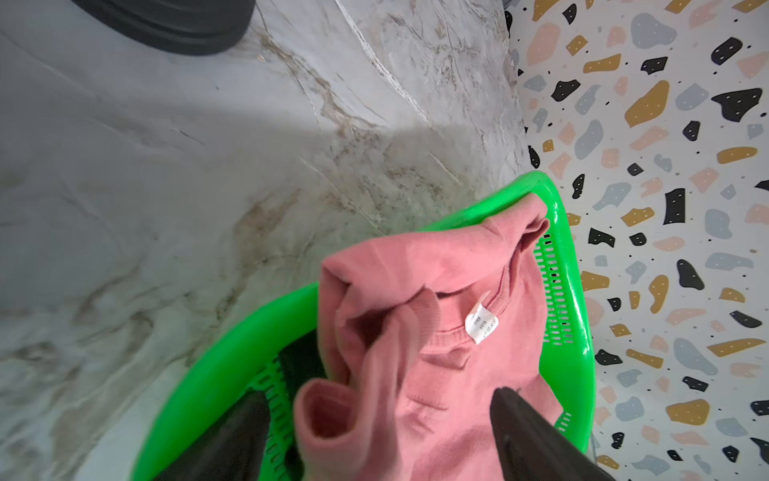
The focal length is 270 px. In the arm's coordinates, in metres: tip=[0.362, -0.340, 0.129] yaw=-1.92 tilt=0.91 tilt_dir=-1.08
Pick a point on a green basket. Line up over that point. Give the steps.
Green basket: pixel (570, 366)
Where the gripper would land: (272, 351)
Gap right in the picture ≈ 0.311 m
Gap up in the picture ≈ -0.042 m
Picture right, in the arm's axes = (cos(yaw), sin(yaw)) = (cos(-1.92), sin(-1.92)) = (-0.342, -0.940)
Picture up, in the arm's axes = (-sin(yaw), cos(yaw)) = (0.940, -0.342)
Move = gap right · picture right + gap up · picture up = 0.311 · (-0.342, -0.940) + (-0.042) · (0.940, -0.342) = (-0.146, -0.278) m
New position = tip + move = (0.362, -0.340) + (-0.146, -0.278) = (0.216, -0.618) m
Length of the move = √((-0.146)² + (-0.278)²) = 0.314 m
Lined up before the move (within 0.02 m)? 0.314 ≥ 0.02, so no
